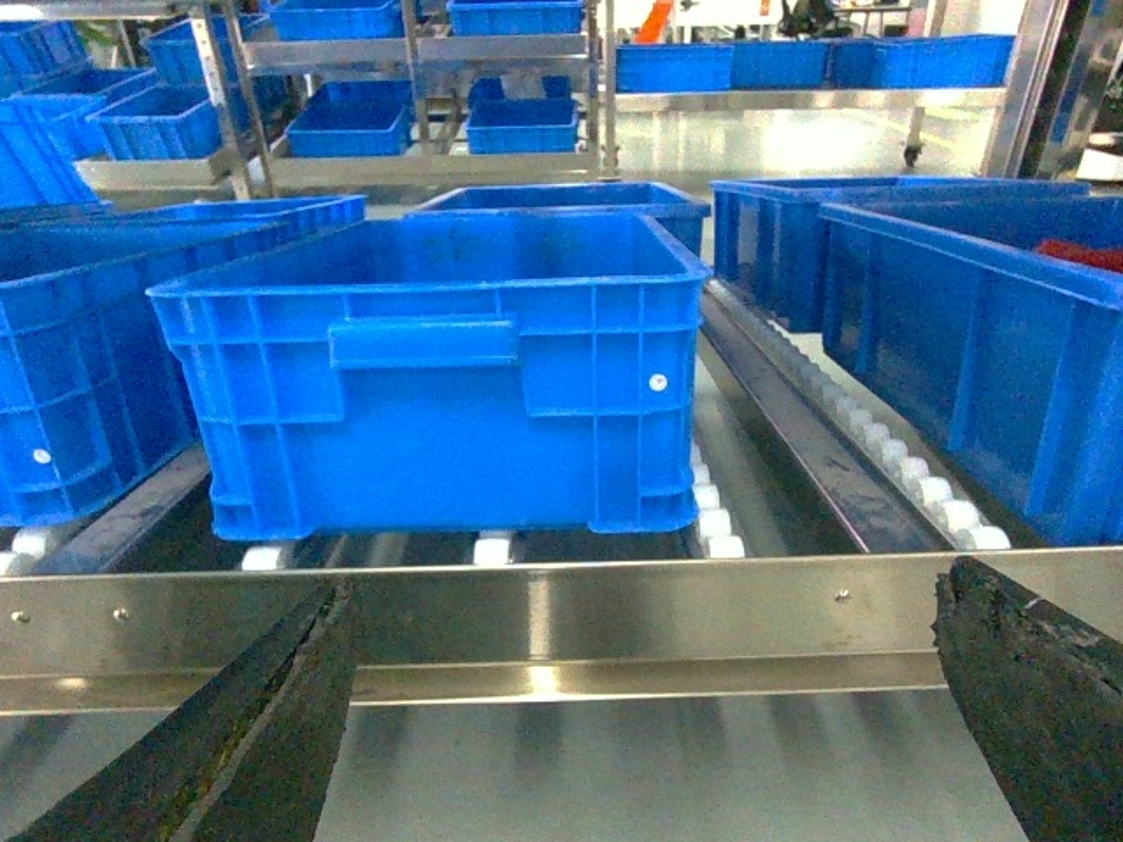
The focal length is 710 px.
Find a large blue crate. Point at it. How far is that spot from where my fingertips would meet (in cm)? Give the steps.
Where the fingertips would meet: at (632, 595), depth: about 10.1 cm
Large blue crate: at (427, 369), depth: about 39.8 cm
Ahead = object depth - fingertip depth = 39.8 - 10.1 = 29.7 cm
Right of the fingertips: about -9.0 cm
Down from the fingertips: about -6.1 cm
Total distance = sqrt(ahead^2 + right^2 + down^2) = sqrt(29.7^2 + (-9.0)^2 + (-6.1)^2) = 31.6 cm
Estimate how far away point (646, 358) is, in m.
0.40
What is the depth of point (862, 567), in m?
0.40
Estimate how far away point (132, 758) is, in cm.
6.6
